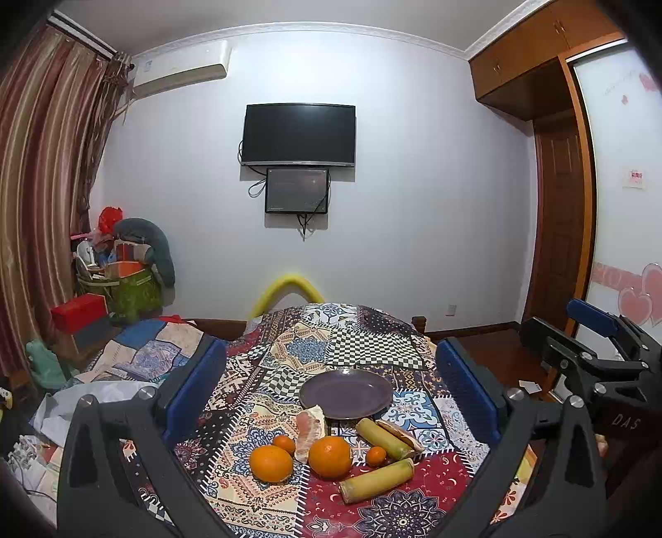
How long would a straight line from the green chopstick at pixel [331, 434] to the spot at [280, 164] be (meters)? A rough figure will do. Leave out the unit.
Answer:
No green chopstick in view
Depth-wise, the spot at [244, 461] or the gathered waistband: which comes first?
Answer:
Not in view
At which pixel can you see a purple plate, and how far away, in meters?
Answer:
[346, 393], 0.5 meters
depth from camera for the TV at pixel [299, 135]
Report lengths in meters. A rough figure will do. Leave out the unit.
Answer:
1.5
